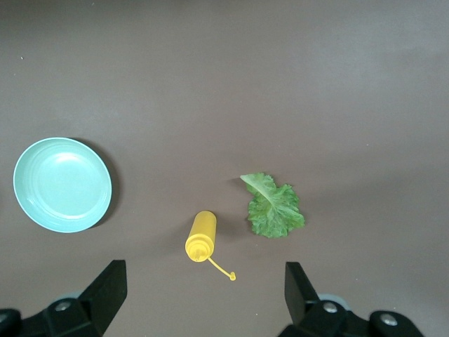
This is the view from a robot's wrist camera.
Q1. If the yellow squeeze bottle at (200, 243) and the green lettuce leaf were accidentally swapped, on which side of the green lettuce leaf would the yellow squeeze bottle at (200, 243) then be, right or left?
A1. Right.

Q2. If someone who confuses left with right were asked to point at the object on the right here, which would they point at, the green lettuce leaf or the yellow squeeze bottle at (200, 243)?
A2. The yellow squeeze bottle.

